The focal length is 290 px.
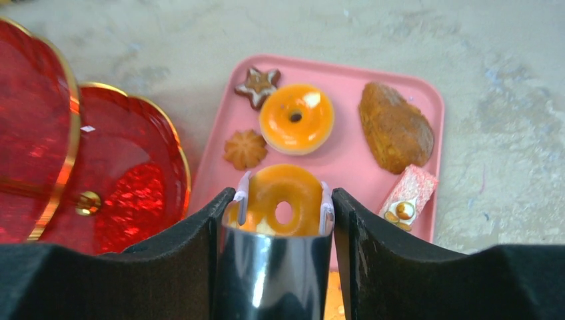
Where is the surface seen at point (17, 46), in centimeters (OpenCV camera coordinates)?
(-16.6, -7.3, 17.6)

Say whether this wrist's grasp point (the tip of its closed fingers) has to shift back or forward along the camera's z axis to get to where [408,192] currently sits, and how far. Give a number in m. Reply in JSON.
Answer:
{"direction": "forward", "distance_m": 0.085}

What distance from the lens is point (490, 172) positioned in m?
0.271

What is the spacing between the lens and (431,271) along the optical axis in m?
0.045

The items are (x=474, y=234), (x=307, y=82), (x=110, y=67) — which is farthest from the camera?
(x=110, y=67)

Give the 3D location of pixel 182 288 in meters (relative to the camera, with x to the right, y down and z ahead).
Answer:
(-0.024, 0.028, 0.065)

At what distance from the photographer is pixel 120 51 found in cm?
34.8

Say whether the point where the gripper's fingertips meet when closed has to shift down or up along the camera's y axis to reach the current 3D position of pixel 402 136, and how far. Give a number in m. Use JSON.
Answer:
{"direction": "up", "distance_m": 0.041}

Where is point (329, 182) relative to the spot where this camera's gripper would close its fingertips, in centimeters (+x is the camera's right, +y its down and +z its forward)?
(4.1, 0.2, 12.8)

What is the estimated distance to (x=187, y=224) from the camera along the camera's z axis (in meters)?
0.095

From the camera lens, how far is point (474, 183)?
0.269 metres

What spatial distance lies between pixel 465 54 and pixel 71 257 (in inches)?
14.77

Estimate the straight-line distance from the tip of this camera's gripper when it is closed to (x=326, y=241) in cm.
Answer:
4.9

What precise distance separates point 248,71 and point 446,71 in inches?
8.37

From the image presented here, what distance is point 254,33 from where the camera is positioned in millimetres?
340

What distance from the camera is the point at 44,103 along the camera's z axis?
0.178 m

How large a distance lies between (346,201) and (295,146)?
14.8cm

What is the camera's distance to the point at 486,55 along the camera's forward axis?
0.308 meters

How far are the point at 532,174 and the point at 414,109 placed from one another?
0.403 feet

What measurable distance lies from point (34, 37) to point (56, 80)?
1.29 inches

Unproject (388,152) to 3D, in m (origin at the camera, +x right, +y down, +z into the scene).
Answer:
(0.091, -0.011, 0.262)

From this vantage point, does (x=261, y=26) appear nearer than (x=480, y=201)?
No

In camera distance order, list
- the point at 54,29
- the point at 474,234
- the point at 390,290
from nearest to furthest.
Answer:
the point at 390,290
the point at 474,234
the point at 54,29

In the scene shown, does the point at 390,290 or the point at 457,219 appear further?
the point at 457,219

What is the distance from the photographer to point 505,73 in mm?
300

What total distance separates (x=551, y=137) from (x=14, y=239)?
424 mm

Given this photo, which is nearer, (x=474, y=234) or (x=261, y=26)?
(x=474, y=234)
